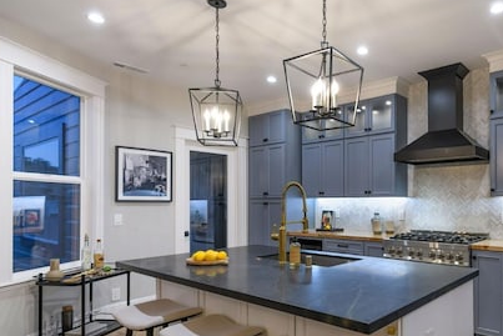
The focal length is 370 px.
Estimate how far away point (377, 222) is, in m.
4.879
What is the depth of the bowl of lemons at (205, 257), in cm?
259.0
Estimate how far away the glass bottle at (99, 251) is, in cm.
367.2
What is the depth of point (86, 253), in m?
3.664
